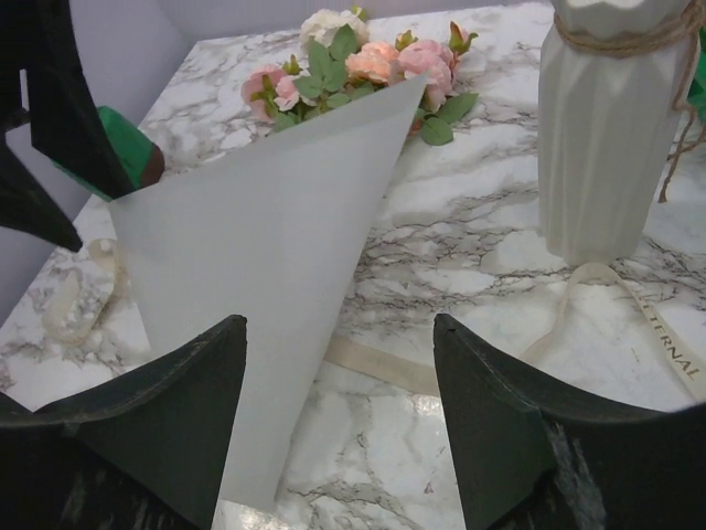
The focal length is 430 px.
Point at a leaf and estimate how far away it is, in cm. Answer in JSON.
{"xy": [437, 133], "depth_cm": 50.9}
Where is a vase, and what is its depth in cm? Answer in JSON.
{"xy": [609, 120], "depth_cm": 23.6}
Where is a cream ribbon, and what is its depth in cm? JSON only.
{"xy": [410, 375], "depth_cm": 39.0}
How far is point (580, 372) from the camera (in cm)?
34.1
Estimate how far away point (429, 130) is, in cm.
51.2
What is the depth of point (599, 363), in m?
0.339
